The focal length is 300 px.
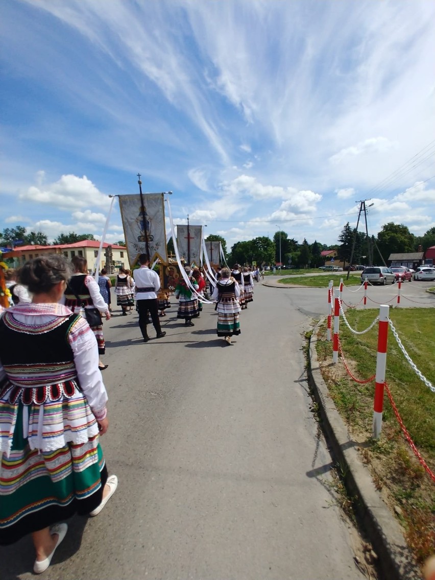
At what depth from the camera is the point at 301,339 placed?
24.6 ft

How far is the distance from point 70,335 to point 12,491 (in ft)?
3.36

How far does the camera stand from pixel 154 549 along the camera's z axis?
6.60 feet

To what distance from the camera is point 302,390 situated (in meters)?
4.52

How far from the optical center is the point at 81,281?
4.94m

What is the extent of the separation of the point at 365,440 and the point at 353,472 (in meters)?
0.56

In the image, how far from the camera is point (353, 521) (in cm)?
225

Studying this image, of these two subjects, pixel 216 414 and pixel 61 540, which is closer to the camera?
pixel 61 540

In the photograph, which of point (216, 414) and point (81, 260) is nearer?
point (216, 414)

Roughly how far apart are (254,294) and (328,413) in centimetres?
1628

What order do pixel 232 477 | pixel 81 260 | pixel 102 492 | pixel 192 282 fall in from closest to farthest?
pixel 102 492, pixel 232 477, pixel 81 260, pixel 192 282

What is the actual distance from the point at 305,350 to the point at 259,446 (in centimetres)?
373

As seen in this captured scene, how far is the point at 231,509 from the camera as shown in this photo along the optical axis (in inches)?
91.7

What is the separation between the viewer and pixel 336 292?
5.18 metres

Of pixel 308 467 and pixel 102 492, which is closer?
pixel 102 492

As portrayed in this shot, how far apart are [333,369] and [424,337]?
362cm

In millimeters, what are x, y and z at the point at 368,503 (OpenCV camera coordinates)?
(1132, 1594, 2227)

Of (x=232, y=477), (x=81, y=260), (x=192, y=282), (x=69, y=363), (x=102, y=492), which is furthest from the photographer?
(x=192, y=282)

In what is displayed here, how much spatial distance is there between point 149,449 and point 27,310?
2055 millimetres

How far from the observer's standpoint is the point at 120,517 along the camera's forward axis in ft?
7.45

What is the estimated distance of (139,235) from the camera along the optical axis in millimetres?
9266

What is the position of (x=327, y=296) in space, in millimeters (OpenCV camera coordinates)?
(6138, 386, 16688)

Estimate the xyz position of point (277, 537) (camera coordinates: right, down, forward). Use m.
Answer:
(0.42, 1.74, 2.09)
